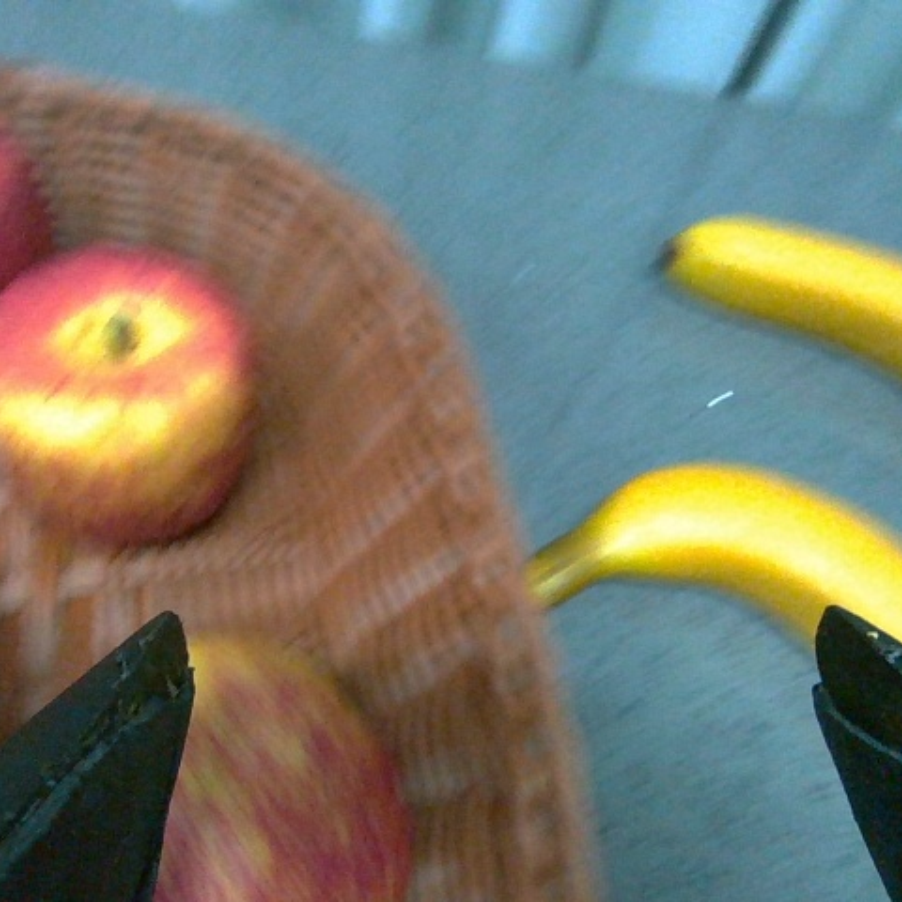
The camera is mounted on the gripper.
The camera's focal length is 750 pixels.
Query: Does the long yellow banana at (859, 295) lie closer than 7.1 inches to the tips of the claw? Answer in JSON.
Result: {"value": false}
